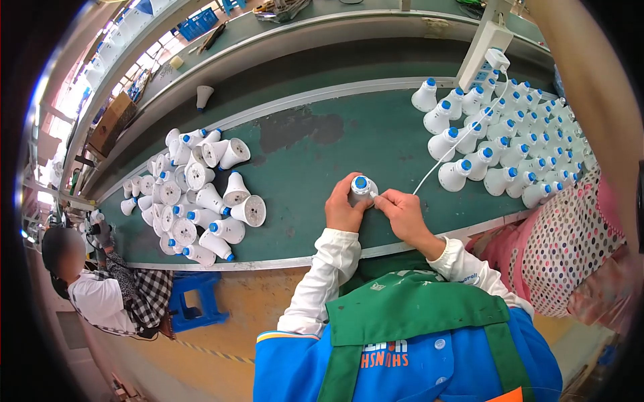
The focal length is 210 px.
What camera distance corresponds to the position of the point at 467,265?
29.5cm

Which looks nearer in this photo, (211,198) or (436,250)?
(436,250)

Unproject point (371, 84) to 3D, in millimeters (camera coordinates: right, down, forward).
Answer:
(84, -316, 461)

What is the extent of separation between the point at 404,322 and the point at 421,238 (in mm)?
150

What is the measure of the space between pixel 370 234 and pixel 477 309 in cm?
25.4

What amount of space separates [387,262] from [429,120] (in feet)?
1.108

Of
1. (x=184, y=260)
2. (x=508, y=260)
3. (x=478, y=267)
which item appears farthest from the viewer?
(x=184, y=260)

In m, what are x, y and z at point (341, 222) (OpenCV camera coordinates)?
(0.005, 0.028, 0.342)

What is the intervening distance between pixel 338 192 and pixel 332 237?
0.079 metres

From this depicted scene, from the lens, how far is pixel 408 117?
436mm

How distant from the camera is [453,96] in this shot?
363 millimetres

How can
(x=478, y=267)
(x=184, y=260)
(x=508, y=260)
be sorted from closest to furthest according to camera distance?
(x=478, y=267)
(x=508, y=260)
(x=184, y=260)

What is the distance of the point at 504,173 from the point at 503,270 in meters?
0.228

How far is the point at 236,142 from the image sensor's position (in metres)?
0.451

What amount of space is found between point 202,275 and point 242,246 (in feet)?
2.996

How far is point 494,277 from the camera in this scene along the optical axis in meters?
0.276

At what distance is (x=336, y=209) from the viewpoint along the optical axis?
0.347 m

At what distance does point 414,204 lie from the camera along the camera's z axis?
1.038ft

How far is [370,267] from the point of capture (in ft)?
1.460

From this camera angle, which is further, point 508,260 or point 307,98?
point 307,98

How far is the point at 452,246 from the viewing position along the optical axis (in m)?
0.299

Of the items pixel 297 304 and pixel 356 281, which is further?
pixel 356 281

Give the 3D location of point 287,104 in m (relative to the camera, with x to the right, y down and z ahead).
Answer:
(-0.134, -0.266, 0.482)
